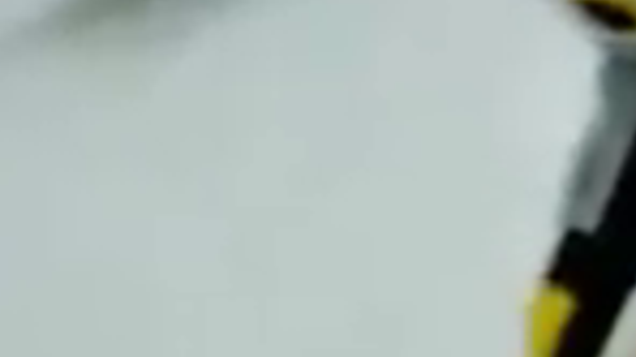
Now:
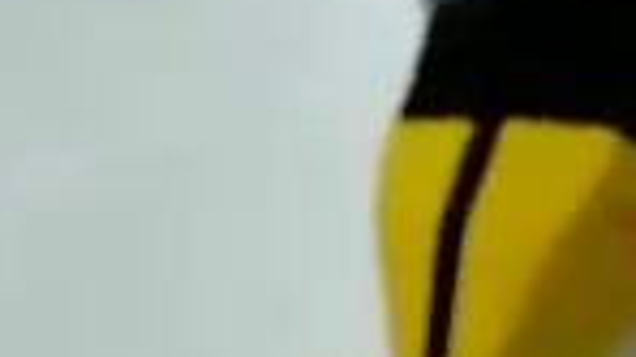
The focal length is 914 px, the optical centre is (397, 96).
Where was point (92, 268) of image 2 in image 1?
[373, 347]
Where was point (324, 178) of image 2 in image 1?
[515, 299]
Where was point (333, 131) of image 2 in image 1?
[522, 270]
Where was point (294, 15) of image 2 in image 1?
[501, 187]
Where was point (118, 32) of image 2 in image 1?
[379, 192]
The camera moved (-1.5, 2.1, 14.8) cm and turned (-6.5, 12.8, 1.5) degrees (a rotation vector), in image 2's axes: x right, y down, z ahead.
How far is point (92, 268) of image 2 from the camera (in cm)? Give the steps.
In image 1: (373, 347)
Lens distortion: too large to triangulate
Estimated depth ≈ 20.6 cm
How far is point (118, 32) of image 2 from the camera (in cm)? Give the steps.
In image 1: (379, 192)
Lens distortion: too large to triangulate
Estimated depth ≈ 30.5 cm
